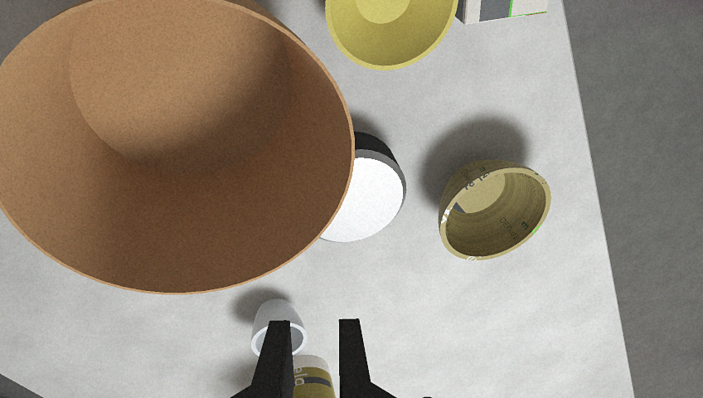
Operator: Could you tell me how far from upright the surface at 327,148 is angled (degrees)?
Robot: 10 deg
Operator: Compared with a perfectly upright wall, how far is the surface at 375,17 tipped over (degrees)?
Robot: 90 deg
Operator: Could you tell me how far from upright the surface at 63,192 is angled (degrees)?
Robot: 10 deg
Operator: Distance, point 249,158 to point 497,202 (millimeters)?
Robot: 219 mm
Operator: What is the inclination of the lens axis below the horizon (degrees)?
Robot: 50 deg
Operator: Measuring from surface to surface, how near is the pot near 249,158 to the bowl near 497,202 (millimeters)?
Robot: 121 mm
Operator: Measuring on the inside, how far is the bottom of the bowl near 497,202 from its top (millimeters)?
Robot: 38 mm
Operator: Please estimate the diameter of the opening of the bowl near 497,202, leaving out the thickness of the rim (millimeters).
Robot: 85 mm
